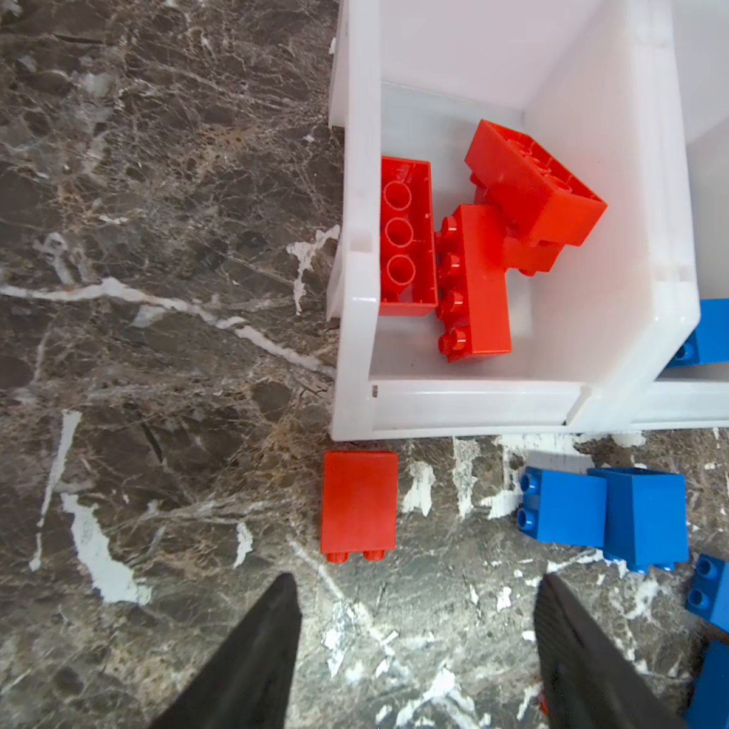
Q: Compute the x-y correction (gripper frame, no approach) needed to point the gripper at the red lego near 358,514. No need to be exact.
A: 0.02 m left, 0.04 m down.
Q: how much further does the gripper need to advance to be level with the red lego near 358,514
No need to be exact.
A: 0.07 m.
